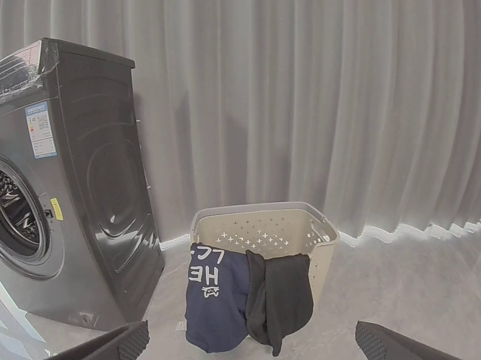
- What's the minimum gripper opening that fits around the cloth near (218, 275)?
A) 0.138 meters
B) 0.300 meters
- A) 0.138 meters
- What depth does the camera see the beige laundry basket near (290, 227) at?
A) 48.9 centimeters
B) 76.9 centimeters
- B) 76.9 centimeters
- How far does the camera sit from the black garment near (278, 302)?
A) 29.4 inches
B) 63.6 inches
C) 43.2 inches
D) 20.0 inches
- D) 20.0 inches
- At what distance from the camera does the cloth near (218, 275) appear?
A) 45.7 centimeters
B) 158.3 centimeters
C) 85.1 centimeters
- A) 45.7 centimeters
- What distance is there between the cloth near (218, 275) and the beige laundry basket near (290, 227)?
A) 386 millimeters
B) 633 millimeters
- A) 386 millimeters
